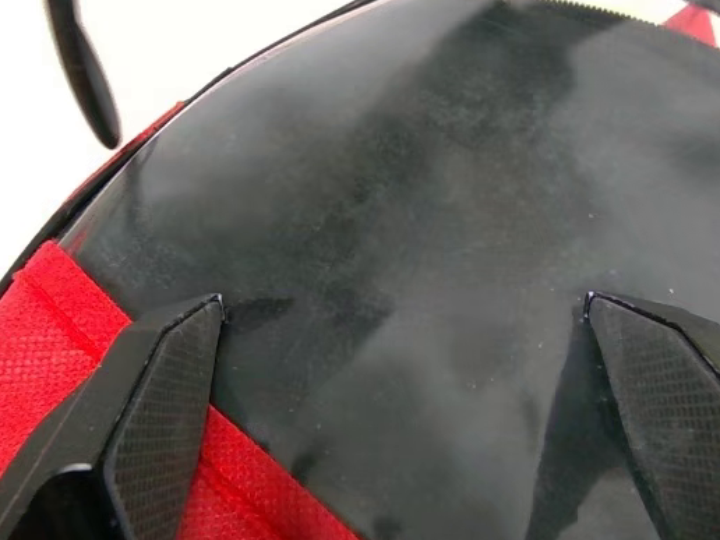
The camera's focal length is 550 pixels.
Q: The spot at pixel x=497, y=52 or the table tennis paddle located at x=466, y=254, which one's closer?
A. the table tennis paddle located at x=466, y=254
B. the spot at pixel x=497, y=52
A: A. the table tennis paddle located at x=466, y=254
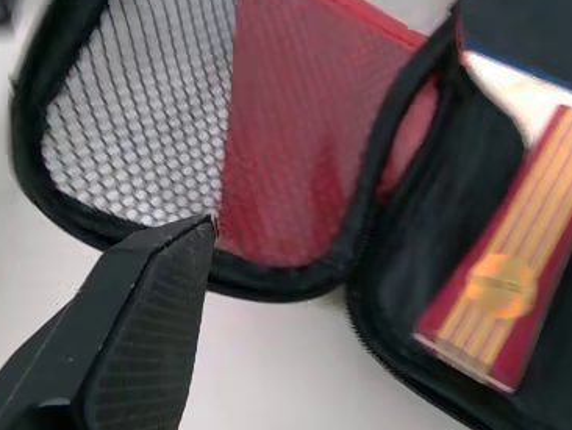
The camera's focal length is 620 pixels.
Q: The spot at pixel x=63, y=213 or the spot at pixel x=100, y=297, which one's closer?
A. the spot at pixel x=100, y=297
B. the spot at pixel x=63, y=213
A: A. the spot at pixel x=100, y=297
